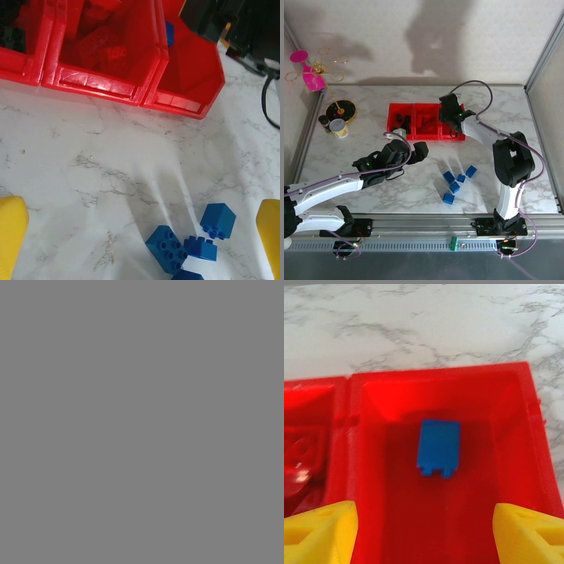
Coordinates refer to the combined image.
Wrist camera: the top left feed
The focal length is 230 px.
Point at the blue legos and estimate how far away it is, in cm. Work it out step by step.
Location: (187, 248)
Edges: (198, 257), (203, 237)
Apparent size = √((203 - 198)² + (257 - 237)²) = 21 px
True size ≈ 2.6 cm
Distance from the camera = focal length · true size / apparent size = 230 · 2.6 / 21 = 28.5 cm
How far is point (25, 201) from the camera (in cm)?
22.0
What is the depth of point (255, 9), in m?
0.19
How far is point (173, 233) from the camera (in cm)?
27.9
